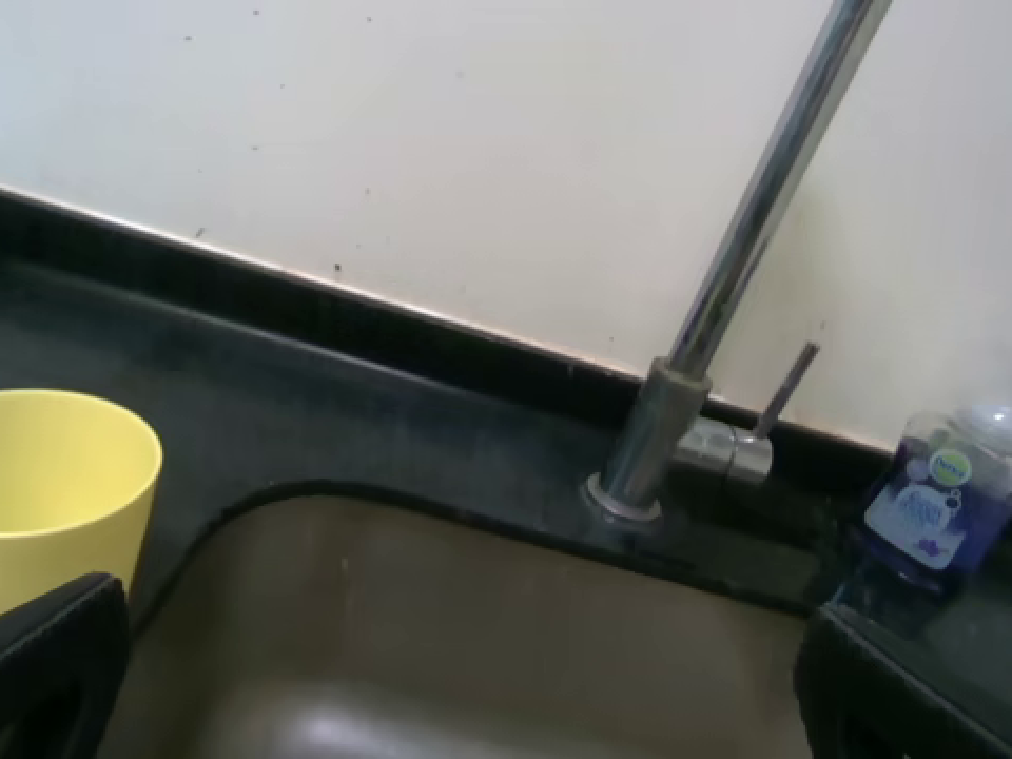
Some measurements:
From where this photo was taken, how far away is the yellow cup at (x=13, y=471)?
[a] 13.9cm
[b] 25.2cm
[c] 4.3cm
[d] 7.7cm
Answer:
[b] 25.2cm
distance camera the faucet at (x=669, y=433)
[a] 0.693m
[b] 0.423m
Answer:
[b] 0.423m
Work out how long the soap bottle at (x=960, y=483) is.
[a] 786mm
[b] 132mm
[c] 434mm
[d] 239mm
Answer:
[b] 132mm
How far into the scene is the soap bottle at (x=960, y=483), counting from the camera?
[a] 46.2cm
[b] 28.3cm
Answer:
[a] 46.2cm
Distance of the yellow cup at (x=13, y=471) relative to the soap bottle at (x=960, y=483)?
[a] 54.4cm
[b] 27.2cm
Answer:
[a] 54.4cm
